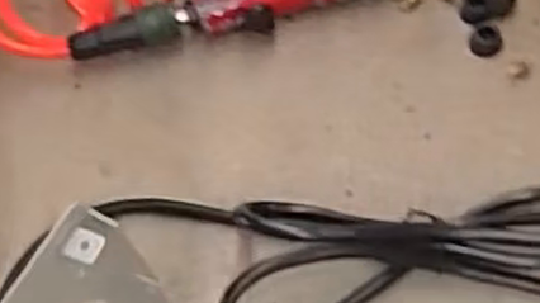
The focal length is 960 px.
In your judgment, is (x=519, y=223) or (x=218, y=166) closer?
(x=519, y=223)

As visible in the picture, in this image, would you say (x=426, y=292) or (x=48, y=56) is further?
(x=48, y=56)

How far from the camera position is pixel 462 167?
615 millimetres

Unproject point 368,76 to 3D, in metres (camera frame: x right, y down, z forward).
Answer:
(0.068, -0.052, 0.661)

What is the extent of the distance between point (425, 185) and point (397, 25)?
0.133 metres

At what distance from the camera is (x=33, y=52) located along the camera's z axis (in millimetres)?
677

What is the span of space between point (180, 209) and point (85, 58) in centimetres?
13.8

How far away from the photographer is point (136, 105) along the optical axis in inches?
26.97

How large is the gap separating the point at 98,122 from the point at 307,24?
0.161 metres

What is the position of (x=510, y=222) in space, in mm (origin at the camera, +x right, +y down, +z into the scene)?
(146, 44, 578)

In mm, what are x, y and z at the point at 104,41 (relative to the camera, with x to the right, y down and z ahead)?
(-111, -75, 669)

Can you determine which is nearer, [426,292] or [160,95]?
[426,292]

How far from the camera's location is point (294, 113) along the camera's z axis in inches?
25.82

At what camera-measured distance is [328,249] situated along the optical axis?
1.836ft

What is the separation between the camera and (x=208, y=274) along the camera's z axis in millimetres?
600

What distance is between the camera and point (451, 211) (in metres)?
0.597

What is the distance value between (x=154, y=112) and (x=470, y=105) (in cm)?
21.8

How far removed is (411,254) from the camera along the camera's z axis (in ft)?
1.845

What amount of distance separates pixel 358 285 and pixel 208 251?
0.097m

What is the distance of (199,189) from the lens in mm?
644

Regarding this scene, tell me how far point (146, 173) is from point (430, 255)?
204 mm
